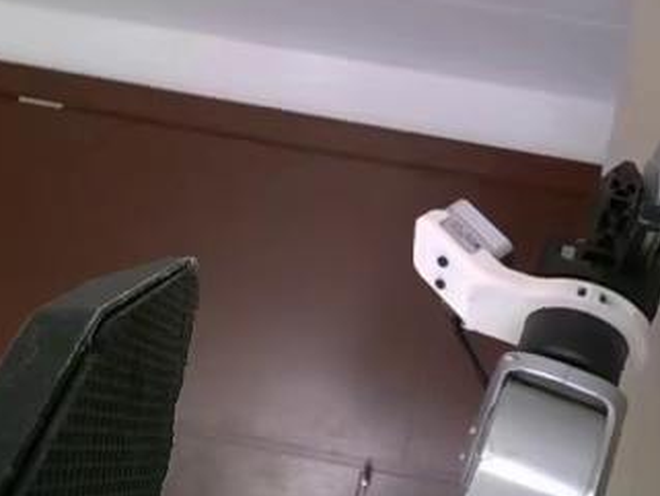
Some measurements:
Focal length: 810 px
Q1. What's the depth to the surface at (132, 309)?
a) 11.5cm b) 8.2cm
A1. b

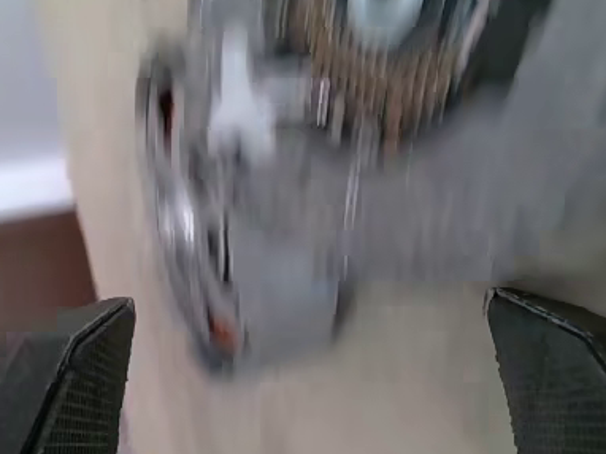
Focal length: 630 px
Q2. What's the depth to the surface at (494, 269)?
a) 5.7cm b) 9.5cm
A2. b

